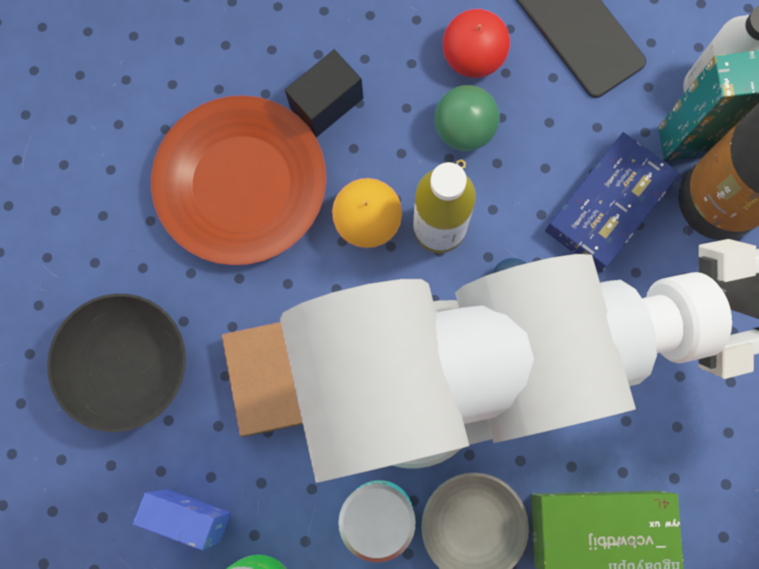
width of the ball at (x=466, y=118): 6.4 centimeters.
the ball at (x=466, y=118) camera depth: 93.0 centimeters.
